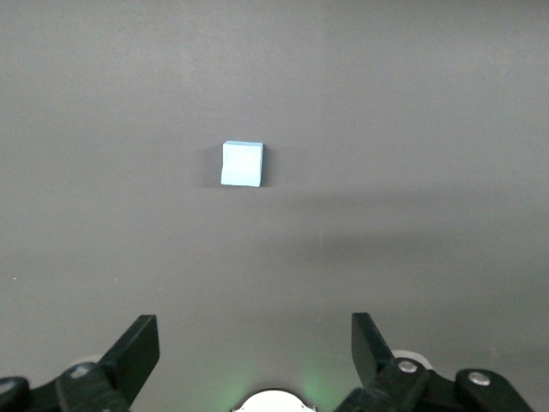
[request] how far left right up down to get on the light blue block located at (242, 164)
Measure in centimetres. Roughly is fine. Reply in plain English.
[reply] The horizontal and vertical correction to target the light blue block located at (242, 164) is 4 centimetres left and 10 centimetres up.
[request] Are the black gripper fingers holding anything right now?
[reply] No, nothing
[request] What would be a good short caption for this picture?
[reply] Pale blue block beyond a robot gripper
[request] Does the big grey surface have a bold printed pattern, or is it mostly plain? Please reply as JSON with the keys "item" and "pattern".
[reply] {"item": "grey surface", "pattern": "mostly plain"}
